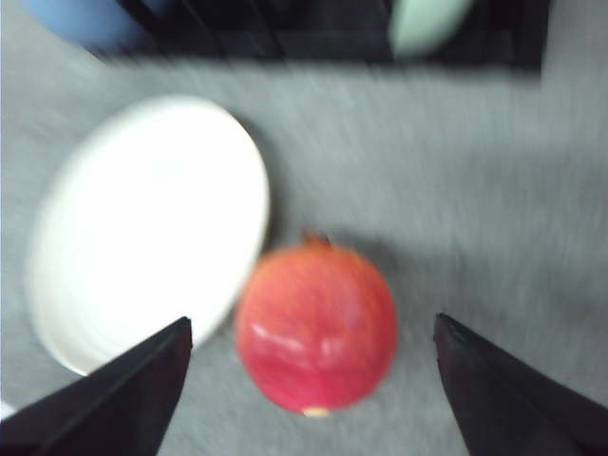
Prompt: Which is closest to the camera between point [357, 42] and point [28, 97]?
(1) point [357, 42] (2) point [28, 97]
Response: (1)

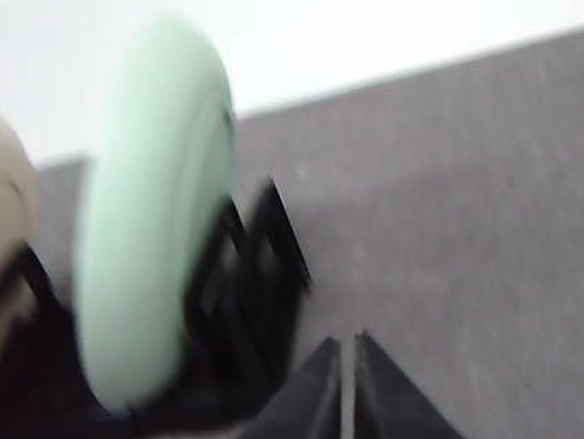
Prompt: Which is closest to the camera between point [550, 282] and point [402, 46]?
(1) point [402, 46] (2) point [550, 282]
Response: (2)

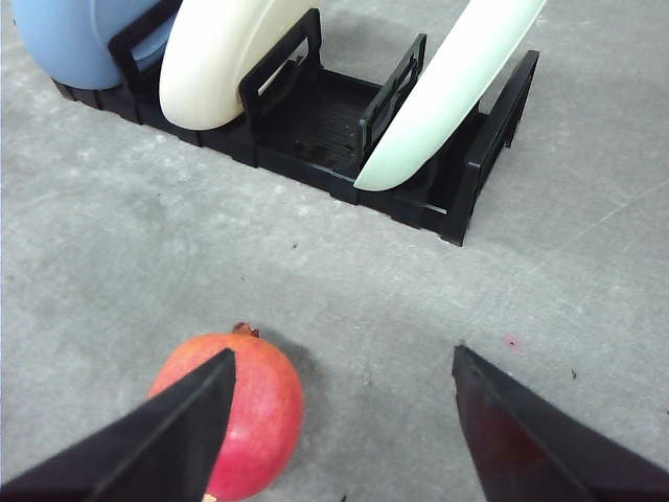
Prompt: Which is closest to the camera between point [636, 342] and point [167, 195]?
(1) point [167, 195] (2) point [636, 342]
Response: (2)

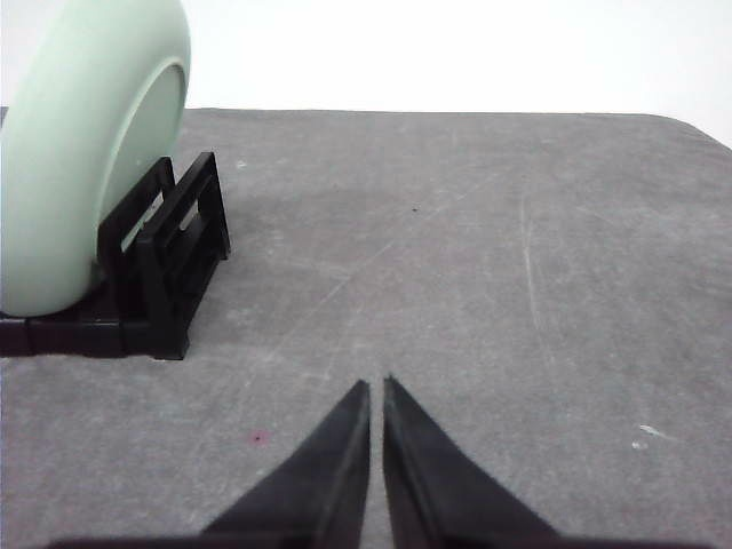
Prompt: Which is closest to the camera between point [269, 502] and point [651, 236]?
(1) point [269, 502] (2) point [651, 236]
Response: (1)

